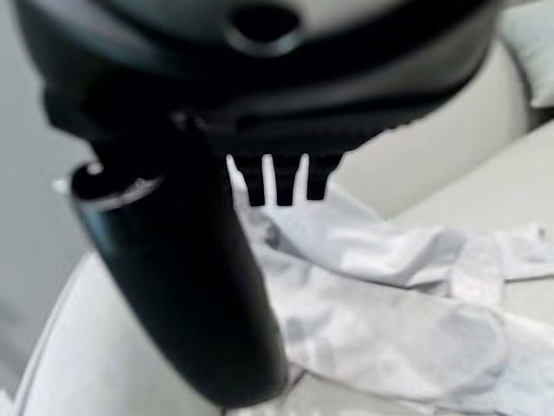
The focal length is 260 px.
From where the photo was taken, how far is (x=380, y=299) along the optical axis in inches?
11.26

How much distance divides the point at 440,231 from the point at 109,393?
13.74 inches

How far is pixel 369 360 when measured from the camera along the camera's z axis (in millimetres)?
233

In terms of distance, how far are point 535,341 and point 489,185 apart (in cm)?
33.8

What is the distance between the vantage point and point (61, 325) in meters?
0.23

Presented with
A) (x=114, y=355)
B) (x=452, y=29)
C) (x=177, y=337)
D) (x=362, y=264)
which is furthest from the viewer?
(x=362, y=264)

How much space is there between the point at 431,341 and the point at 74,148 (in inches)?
29.27

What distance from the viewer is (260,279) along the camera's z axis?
7.2 centimetres

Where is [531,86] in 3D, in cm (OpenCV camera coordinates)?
(63.2, -32.2, 63.5)

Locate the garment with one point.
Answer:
(363, 287)

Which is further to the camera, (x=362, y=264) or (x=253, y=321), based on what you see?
(x=362, y=264)

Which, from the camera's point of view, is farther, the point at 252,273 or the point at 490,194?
the point at 490,194

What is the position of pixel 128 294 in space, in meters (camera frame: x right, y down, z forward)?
(-0.032, 0.017, 0.057)

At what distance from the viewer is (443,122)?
60.3 cm

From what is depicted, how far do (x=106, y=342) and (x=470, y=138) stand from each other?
76.0 cm

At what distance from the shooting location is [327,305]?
0.30 meters

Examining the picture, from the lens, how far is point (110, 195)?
0.05 m

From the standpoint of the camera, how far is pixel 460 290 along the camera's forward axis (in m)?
0.24
